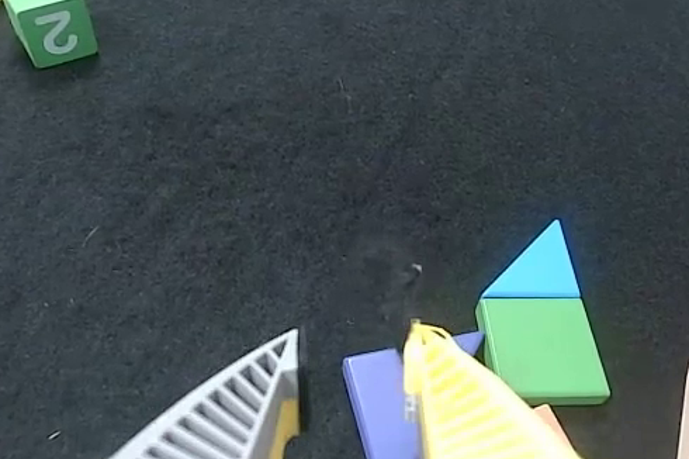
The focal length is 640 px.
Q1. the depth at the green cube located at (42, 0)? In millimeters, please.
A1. 254 millimeters

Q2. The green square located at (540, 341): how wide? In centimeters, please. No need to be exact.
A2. 3 centimeters

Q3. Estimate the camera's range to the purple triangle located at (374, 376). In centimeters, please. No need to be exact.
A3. 19 centimeters

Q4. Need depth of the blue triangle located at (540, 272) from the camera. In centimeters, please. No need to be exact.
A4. 21 centimeters

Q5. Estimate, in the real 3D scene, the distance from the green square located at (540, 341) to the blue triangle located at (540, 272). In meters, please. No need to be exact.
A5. 0.03 meters

